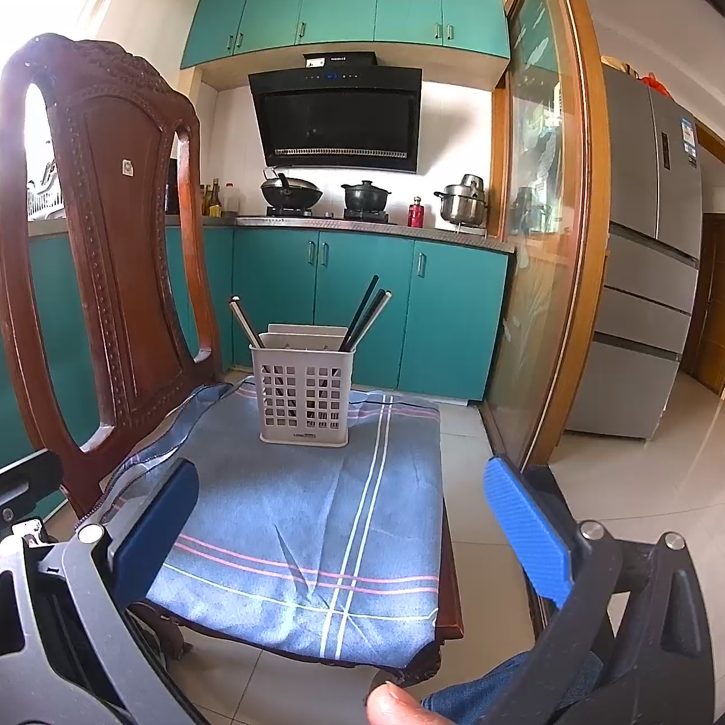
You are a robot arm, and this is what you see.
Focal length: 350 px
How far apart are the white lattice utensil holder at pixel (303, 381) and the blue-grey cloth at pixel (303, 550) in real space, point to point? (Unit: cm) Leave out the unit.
22.8
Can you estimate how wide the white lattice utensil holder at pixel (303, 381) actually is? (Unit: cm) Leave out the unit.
13.3
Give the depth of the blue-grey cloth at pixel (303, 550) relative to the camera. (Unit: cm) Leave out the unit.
32.0
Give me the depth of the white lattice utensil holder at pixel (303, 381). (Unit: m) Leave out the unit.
0.471
